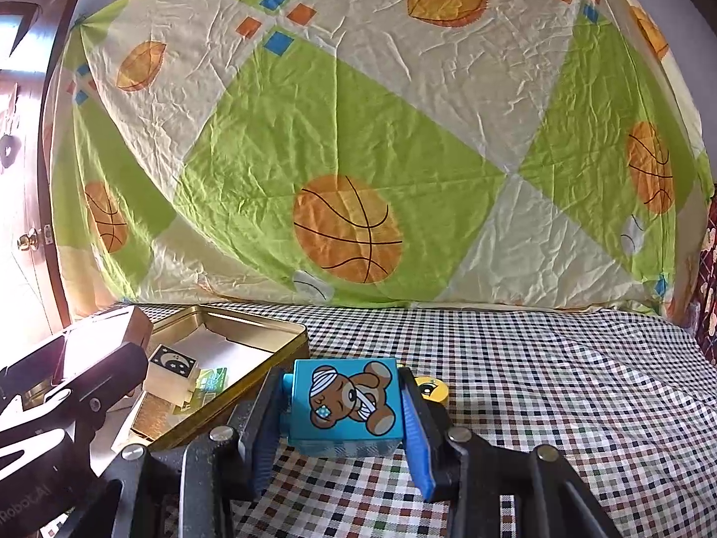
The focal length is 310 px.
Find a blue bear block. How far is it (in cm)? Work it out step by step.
Position in the image: (344, 403)
Edge pixels: (290, 409), (401, 406)
Apparent size = √((401 - 290)² + (409 - 406)²) = 111 px
Physical size ≈ 3.7 cm
Distance from the camera = focal length · physical size / apparent size = 310 · 3.7 / 111 = 10.3 cm
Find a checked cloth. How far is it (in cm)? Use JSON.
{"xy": [341, 536], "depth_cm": 14.0}
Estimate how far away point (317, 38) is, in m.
0.331
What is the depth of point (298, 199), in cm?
42.0
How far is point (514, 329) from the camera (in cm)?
36.9
